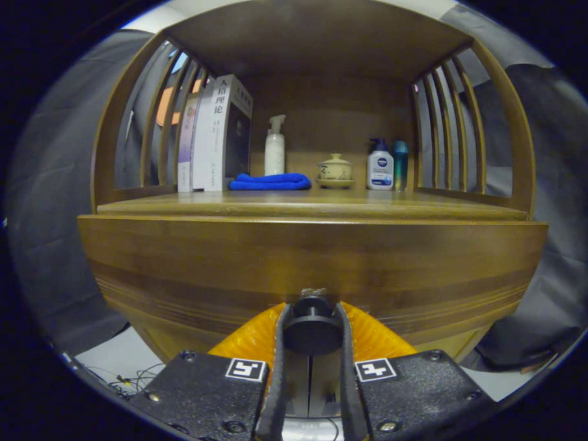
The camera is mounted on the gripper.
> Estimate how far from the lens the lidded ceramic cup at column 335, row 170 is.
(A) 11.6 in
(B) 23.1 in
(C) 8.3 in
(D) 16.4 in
(D) 16.4 in
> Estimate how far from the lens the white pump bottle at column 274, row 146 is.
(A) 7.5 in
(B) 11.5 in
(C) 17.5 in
(C) 17.5 in
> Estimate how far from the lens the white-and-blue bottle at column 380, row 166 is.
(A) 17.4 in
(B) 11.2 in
(A) 17.4 in
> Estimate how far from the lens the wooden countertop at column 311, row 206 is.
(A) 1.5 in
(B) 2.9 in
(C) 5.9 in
(C) 5.9 in
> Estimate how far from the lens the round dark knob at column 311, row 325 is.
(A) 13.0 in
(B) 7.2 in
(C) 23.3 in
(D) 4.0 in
(D) 4.0 in
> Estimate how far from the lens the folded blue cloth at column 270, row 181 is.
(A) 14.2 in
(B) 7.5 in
(A) 14.2 in
